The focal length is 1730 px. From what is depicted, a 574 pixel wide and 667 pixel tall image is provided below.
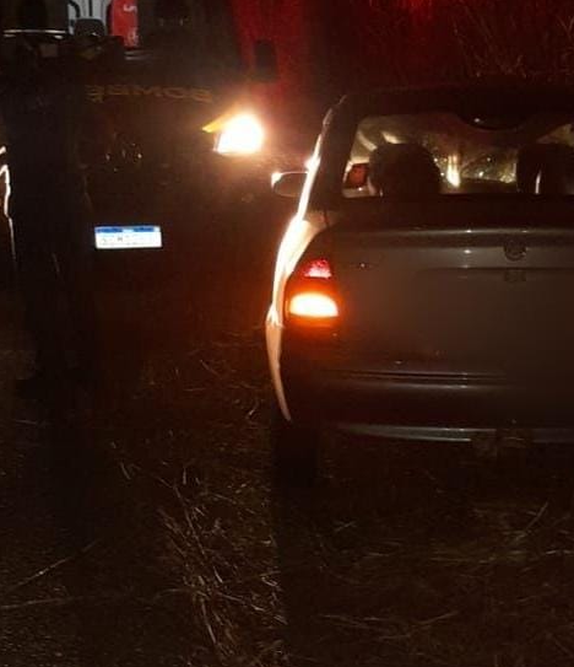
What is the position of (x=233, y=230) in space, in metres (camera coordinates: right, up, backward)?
(-0.37, 0.71, -11.93)

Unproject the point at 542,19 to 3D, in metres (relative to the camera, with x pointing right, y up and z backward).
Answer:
(1.89, 2.32, -12.59)

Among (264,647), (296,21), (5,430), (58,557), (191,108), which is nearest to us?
(264,647)

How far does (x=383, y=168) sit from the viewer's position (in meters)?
6.73

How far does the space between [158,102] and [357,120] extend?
5.19m

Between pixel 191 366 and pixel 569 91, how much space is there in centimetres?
314

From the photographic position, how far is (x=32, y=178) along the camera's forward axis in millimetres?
8567

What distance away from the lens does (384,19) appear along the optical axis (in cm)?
1613

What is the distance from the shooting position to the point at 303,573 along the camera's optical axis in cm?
560

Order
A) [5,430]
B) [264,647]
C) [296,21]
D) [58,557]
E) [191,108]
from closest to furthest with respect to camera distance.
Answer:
[264,647], [58,557], [5,430], [191,108], [296,21]

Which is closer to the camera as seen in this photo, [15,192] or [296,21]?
[15,192]

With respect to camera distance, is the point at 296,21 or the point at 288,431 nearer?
the point at 288,431

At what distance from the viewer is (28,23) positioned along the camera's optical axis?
1215 centimetres

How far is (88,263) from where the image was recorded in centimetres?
878

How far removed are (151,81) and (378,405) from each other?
6.43 metres

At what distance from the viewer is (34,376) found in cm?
870

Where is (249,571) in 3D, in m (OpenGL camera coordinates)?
(-0.12, -0.76, -5.63)

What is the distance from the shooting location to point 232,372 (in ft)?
29.2

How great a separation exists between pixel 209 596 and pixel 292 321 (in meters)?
1.05

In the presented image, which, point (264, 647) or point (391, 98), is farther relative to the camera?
point (391, 98)

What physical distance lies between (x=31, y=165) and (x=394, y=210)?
3.10m

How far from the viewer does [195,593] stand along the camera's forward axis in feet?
17.9

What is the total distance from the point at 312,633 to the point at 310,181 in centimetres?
201
